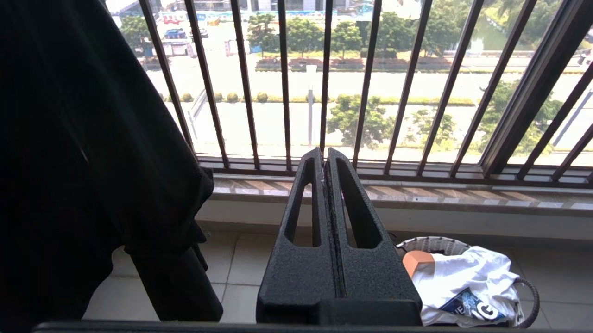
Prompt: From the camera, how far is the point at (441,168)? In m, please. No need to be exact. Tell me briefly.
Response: Approximately 1.20 meters.

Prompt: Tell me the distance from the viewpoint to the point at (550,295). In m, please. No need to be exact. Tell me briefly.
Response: Roughly 1.19 meters from the viewpoint.

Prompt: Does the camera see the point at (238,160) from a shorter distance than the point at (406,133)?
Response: No

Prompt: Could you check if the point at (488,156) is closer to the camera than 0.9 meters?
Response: No

